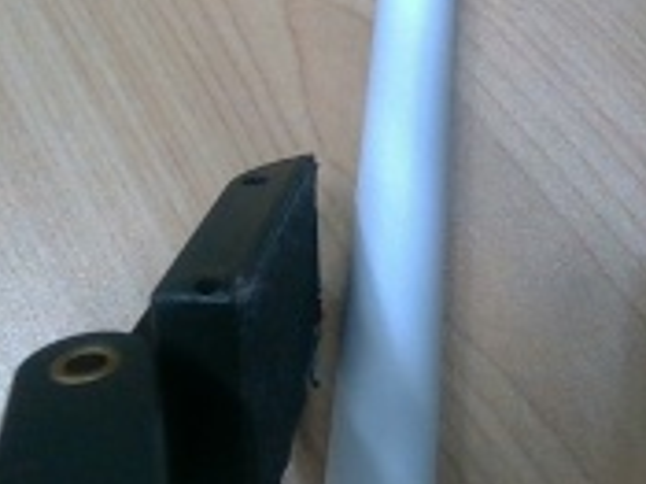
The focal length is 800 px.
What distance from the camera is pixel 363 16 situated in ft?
0.426

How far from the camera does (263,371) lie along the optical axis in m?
0.074

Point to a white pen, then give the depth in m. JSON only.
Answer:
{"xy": [400, 205], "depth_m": 0.095}

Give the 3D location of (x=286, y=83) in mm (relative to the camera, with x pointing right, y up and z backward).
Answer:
(-5, 25, -126)

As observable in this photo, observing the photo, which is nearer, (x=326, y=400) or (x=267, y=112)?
(x=326, y=400)

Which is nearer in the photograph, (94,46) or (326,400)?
(326,400)

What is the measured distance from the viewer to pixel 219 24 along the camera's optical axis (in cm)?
13.3

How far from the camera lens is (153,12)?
0.135m

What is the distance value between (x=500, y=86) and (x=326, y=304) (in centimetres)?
4.7

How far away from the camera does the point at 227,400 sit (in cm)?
7.1

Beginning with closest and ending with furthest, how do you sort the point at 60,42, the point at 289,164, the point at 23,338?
the point at 289,164, the point at 23,338, the point at 60,42

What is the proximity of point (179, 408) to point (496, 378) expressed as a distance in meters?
0.047

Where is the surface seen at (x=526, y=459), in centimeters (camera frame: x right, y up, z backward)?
(2.5, -2.7, -9.9)

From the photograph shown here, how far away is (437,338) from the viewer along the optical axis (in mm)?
100

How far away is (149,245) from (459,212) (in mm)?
44

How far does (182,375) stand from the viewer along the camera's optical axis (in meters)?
0.071

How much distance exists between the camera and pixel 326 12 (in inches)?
5.16
